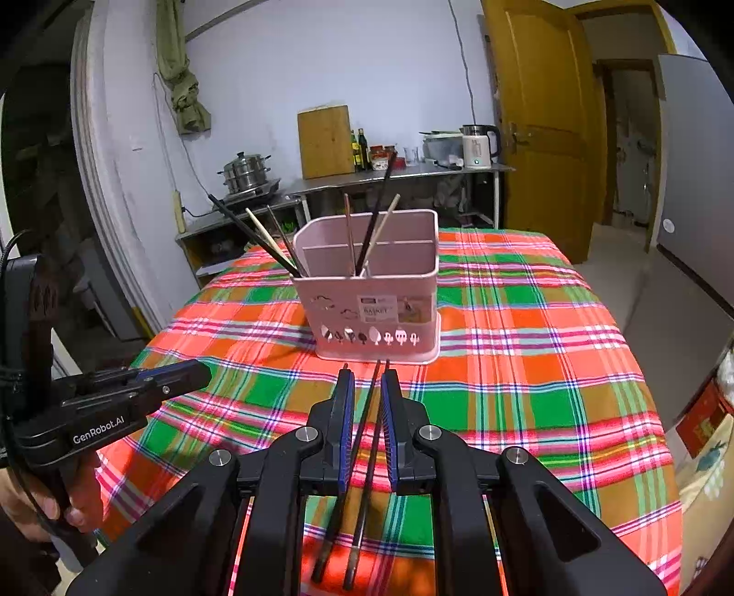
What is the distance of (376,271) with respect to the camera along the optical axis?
30.0cm

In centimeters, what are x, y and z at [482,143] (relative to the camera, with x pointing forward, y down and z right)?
(115.2, -82.2, 59.1)

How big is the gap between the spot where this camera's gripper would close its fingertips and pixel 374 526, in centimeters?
13.5

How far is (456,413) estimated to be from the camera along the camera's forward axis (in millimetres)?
241

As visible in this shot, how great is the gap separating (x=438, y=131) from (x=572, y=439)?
1.65 metres

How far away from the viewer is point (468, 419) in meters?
0.23

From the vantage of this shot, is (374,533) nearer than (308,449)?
No

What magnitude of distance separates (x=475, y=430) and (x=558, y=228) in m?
1.90

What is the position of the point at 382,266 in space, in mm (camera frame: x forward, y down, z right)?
(296, -44, 19)

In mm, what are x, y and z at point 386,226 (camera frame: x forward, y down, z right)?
(316, -94, 25)

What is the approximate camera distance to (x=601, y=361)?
0.23 meters

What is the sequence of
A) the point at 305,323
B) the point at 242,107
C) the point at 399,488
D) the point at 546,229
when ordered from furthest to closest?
the point at 546,229, the point at 242,107, the point at 305,323, the point at 399,488

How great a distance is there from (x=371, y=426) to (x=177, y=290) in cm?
149.8

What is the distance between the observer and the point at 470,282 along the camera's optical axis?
15.97 inches

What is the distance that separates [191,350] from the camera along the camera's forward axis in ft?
1.23

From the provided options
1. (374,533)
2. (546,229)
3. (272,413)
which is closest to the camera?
(374,533)

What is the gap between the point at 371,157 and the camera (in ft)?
5.03

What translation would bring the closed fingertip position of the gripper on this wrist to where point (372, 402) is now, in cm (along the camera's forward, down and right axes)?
(14.1, 5.7, 0.6)

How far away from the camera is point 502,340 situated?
303 mm

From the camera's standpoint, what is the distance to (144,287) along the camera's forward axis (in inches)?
42.81

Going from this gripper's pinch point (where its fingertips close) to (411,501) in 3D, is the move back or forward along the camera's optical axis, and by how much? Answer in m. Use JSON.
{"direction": "forward", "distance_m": 0.051}

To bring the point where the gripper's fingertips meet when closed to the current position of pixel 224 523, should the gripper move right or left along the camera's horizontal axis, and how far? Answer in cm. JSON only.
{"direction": "left", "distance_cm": 3.5}

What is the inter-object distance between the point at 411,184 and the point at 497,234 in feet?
3.96

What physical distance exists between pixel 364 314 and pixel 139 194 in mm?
1392

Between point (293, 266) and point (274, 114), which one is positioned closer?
point (293, 266)

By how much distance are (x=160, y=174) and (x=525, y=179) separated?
204.3 cm

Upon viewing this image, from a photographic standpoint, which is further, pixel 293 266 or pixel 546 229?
pixel 546 229
